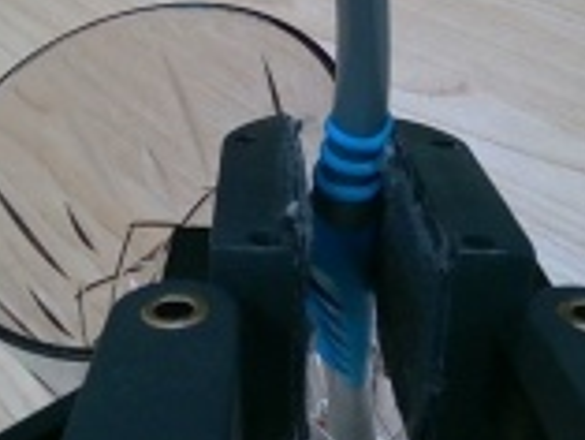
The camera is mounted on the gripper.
Which of the toothbrush at (355, 68) and the point at (210, 50) is at the front, depth-wise? The toothbrush at (355, 68).
Which of the point at (203, 117) and the point at (445, 412) is at the front, depth-wise? The point at (445, 412).
Which of the point at (471, 177) and the point at (527, 76) is at the front, depth-wise? The point at (471, 177).
Which of the point at (553, 188) and the point at (322, 214) is at the front, depth-wise? The point at (322, 214).
How much distance lies between the point at (471, 177) and the toothbrush at (355, 68), point to point? Around 0.7 inches.
dist the point at (527, 76) to the point at (210, 50)? Around 5.5 inches.
Let me check the distance from the point at (203, 117) to the point at (553, 188). Around 4.6 inches.
Estimate the distance that separates the point at (445, 412) and the point at (322, 214). Around 1.1 inches.
